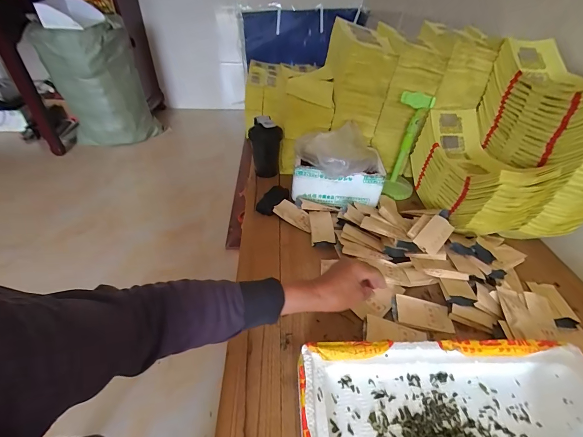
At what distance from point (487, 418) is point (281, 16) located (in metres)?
2.50

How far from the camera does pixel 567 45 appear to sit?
679 mm

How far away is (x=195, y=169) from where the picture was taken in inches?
69.60

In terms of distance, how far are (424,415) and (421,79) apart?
723 millimetres

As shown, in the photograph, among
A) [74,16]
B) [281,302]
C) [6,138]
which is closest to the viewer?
[281,302]

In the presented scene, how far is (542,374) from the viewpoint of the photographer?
0.46m

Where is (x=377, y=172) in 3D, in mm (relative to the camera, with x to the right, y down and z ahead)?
(217, -116, 749)

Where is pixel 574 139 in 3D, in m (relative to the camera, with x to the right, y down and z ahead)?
(0.520, -0.146, 0.548)

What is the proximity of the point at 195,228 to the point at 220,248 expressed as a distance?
15.1 cm

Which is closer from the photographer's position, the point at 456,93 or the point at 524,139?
the point at 524,139

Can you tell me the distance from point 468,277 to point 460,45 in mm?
552

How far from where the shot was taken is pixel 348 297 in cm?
44.7

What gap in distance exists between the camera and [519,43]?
0.69m

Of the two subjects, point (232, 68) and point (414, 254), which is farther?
point (232, 68)

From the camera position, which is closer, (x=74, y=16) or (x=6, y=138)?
(x=74, y=16)

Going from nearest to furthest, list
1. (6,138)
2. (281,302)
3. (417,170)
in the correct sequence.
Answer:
(281,302)
(417,170)
(6,138)

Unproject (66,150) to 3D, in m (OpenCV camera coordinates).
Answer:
(-1.341, -0.405, 1.775)

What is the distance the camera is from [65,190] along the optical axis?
65.31 inches

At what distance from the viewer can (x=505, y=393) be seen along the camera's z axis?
0.44 meters

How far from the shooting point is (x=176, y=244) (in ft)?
4.37

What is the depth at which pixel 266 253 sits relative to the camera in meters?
0.64

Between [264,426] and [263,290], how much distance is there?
0.18 m

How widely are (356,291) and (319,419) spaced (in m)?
0.17
